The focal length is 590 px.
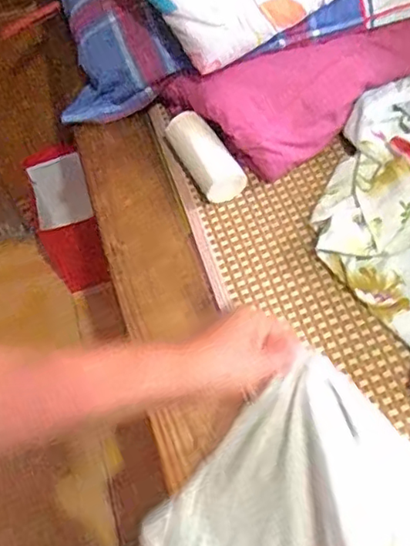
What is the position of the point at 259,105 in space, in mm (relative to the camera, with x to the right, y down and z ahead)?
(72, -220, 757)

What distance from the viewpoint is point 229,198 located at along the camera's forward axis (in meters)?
0.77

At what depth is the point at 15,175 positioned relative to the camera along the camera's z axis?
1.29 metres

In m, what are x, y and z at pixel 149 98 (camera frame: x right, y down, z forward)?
(-0.080, -0.248, 0.817)

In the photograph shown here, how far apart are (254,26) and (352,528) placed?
21.76 inches

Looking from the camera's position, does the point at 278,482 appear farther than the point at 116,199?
No

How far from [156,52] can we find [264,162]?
0.689 ft

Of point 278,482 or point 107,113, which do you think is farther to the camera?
point 107,113

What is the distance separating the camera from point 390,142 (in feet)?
2.39

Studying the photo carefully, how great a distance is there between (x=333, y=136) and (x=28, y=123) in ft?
2.22

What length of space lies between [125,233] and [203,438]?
268mm

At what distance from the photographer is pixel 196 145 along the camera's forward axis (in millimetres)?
777

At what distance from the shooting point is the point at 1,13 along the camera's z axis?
97.1 cm

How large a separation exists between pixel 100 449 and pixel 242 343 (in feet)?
2.89

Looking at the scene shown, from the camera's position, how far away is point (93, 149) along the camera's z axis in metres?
0.80

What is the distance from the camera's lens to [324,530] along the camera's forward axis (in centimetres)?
46.7

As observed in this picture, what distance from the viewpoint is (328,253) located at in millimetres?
709

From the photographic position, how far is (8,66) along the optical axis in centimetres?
106.5

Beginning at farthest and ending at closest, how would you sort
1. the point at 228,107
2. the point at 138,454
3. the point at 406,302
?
the point at 138,454
the point at 228,107
the point at 406,302

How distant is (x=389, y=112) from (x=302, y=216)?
7.08 inches

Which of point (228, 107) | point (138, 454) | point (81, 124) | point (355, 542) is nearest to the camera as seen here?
point (355, 542)

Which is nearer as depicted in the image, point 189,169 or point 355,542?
point 355,542

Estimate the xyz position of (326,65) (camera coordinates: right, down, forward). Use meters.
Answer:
(0.161, -0.274, 0.757)
